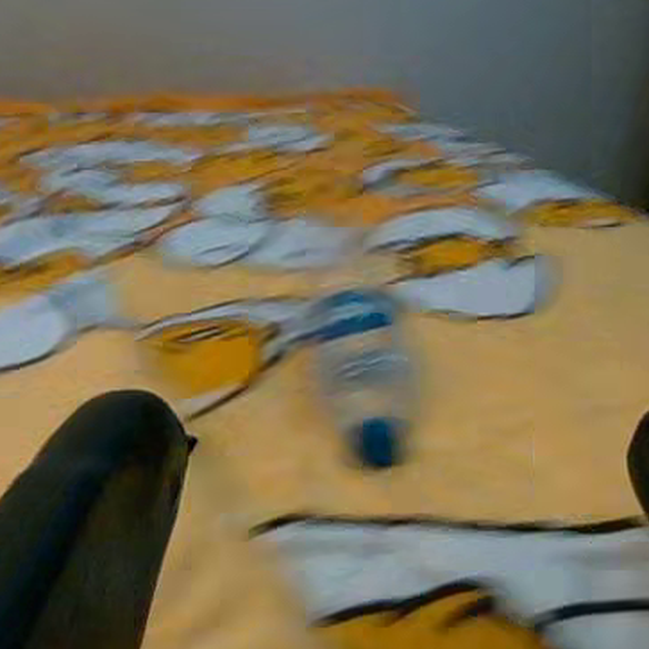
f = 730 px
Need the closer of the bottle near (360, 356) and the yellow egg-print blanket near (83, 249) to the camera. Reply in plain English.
Measured from the camera, the closer of the bottle near (360, 356) and the yellow egg-print blanket near (83, 249) is the bottle.
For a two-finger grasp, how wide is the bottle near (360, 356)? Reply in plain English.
The true width of the bottle near (360, 356) is 5.2 centimeters.
